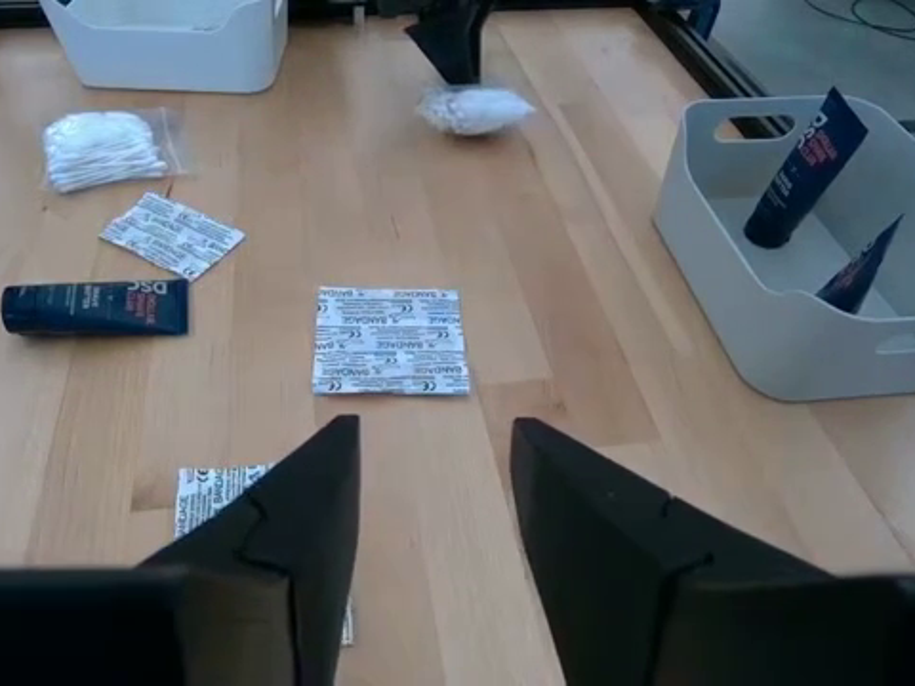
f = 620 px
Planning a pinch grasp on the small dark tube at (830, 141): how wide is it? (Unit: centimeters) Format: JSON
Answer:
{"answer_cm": 3.0}
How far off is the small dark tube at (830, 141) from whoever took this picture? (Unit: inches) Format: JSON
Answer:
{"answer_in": 14.5}
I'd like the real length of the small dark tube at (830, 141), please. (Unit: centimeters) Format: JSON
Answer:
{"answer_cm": 9.9}
